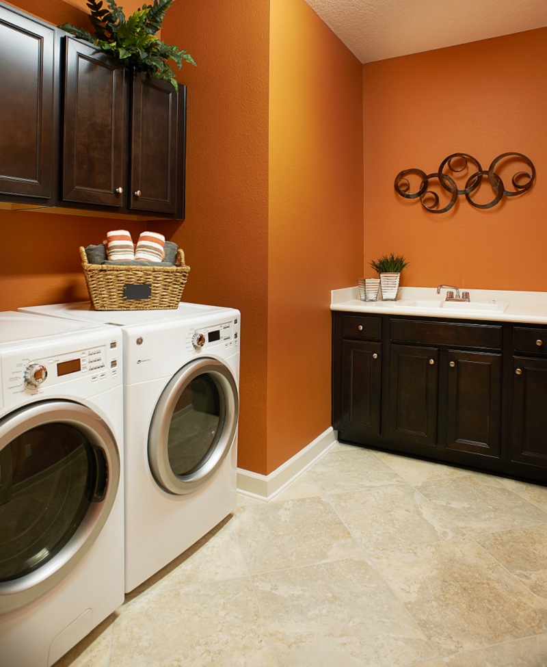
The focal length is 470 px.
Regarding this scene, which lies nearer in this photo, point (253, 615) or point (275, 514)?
point (253, 615)

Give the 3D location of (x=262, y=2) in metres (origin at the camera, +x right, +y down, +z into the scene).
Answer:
(-0.05, -1.57, 2.23)

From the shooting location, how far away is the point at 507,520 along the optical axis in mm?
2182

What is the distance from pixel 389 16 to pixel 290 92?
2.88ft

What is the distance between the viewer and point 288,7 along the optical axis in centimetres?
236

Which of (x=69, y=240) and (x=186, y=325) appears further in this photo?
(x=69, y=240)

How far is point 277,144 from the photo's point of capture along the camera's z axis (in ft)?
7.57

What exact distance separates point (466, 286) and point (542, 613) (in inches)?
79.7

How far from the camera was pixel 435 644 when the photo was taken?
1.48 metres

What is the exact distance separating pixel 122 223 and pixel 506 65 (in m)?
2.53

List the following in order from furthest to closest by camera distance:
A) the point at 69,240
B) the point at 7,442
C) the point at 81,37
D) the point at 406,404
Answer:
1. the point at 406,404
2. the point at 69,240
3. the point at 81,37
4. the point at 7,442

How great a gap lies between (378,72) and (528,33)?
0.93 meters

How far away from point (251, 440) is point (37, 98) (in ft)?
5.71

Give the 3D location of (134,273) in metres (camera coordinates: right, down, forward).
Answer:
(-0.58, -0.25, 1.95)

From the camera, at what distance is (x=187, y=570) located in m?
1.83

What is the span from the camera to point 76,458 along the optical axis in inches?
54.4

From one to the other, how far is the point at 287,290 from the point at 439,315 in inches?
34.8

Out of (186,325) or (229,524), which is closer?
(186,325)

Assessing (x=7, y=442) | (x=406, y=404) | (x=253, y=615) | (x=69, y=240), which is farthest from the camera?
(x=406, y=404)

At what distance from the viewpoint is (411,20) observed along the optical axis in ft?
9.04

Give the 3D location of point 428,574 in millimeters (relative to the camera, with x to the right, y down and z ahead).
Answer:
(596, 926, 1812)

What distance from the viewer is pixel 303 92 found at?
254cm

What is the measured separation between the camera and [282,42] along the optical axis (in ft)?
7.59
